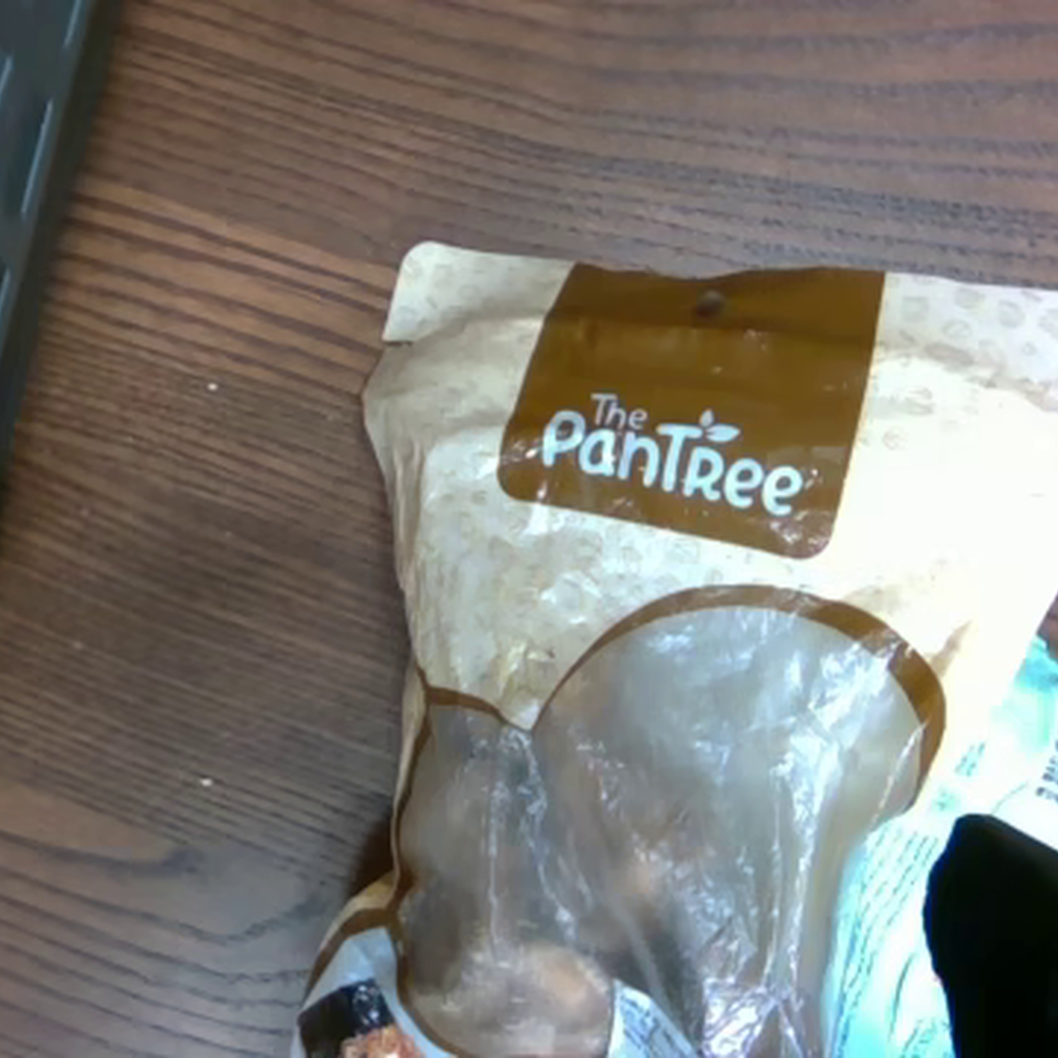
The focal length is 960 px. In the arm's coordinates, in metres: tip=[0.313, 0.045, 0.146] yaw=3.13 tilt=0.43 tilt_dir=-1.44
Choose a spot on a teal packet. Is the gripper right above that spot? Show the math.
Teal packet: at (1056, 768)
Going straight down, the gripper lands at: (448, 672)
Gap right in the picture ≈ 0.138 m
Gap up in the picture ≈ -0.022 m
Picture right, in the arm's axes = (cos(yaw), sin(yaw)) = (cos(3.13), sin(3.13)) = (-1.000, 0.012)
Picture up, in the arm's axes = (-sin(yaw), cos(yaw)) = (-0.012, -1.000)
Move = gap right × picture right + gap up × picture up = 0.138 × (-1.000, 0.012) + (-0.022) × (-0.012, -1.000) = (-0.138, 0.024) m
Target = tip + move = (0.313, 0.045) + (-0.138, 0.024) = (0.175, 0.069) m
Length of the move = √((-0.138)² + 0.024²) = 0.140 m
Lined up (within 0.02 m)? 0.140 ≥ 0.02, so no
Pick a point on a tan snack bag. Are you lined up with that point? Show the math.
Tan snack bag: at (745, 474)
Going straight down, the gripper lands at: (448, 672)
Gap right in the picture ≈ 0.061 m
Gap up in the picture ≈ 0.043 m
Picture right, in the arm's axes = (cos(yaw), sin(yaw)) = (cos(3.13), sin(3.13)) = (-1.000, 0.012)
Picture up, in the arm's axes = (-sin(yaw), cos(yaw)) = (-0.012, -1.000)
Move = gap right × picture right + gap up × picture up = 0.061 × (-1.000, 0.012) + 0.043 × (-0.012, -1.000) = (-0.062, -0.042) m
Target = tip + move = (0.313, 0.045) + (-0.062, -0.042) = (0.251, 0.003) m
Length of the move = √((-0.062)² + (-0.042)²) = 0.075 m
Lined up (within 0.02 m)? 0.075 ≥ 0.02, so no
